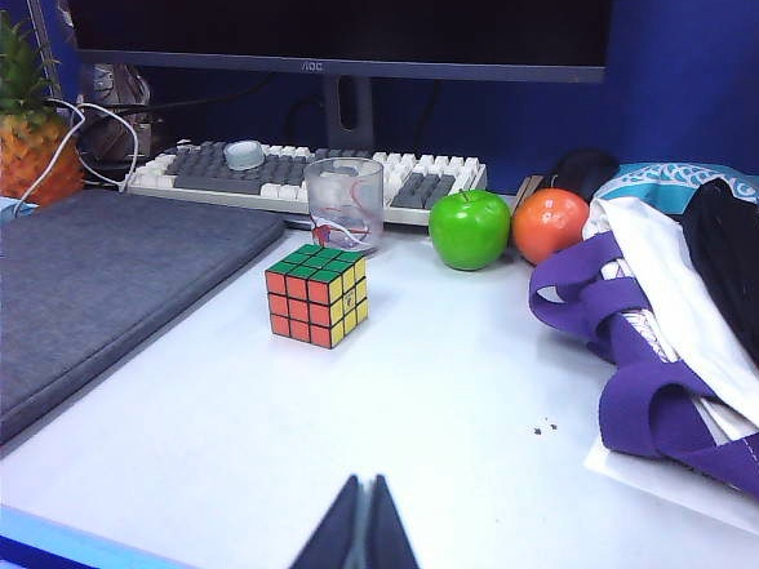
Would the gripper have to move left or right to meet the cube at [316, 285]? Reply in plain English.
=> I'd say left.
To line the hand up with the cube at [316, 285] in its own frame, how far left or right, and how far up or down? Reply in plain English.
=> Move the gripper 2.9 inches left and 6.4 inches down.
